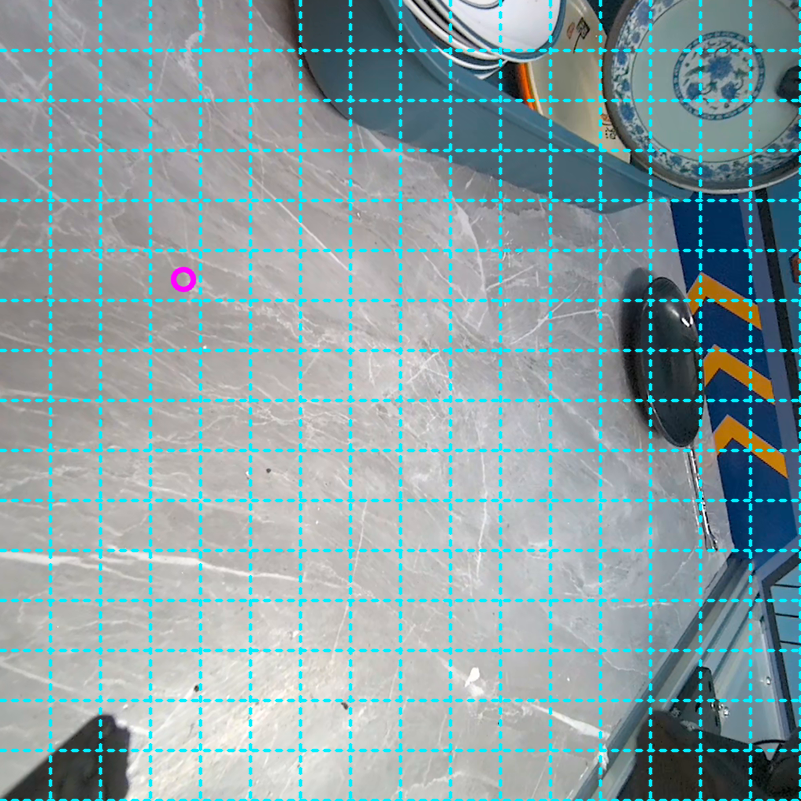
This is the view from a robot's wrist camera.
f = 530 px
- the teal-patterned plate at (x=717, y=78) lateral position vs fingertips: 22.2 cm to the right
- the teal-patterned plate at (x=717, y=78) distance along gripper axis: 34.0 cm
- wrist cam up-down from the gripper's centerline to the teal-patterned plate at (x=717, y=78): 13.2 cm up
